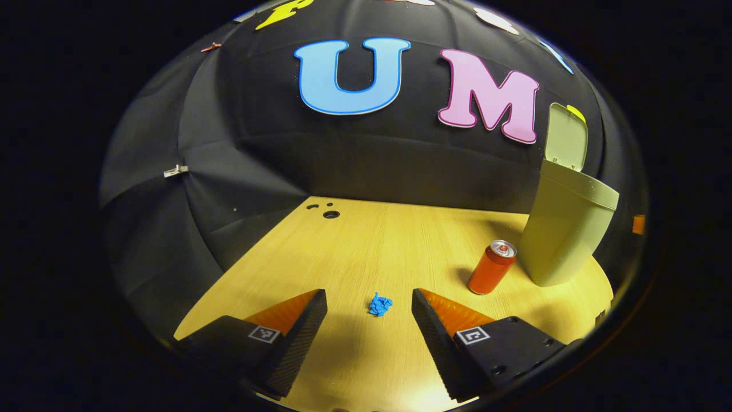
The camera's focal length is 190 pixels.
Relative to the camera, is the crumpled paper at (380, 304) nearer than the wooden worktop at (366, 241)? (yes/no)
yes
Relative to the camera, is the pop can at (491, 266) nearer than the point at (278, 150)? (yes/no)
yes
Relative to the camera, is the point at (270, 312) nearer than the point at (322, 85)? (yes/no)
yes
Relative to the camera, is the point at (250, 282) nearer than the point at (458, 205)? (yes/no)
yes
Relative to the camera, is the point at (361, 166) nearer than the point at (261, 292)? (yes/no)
no
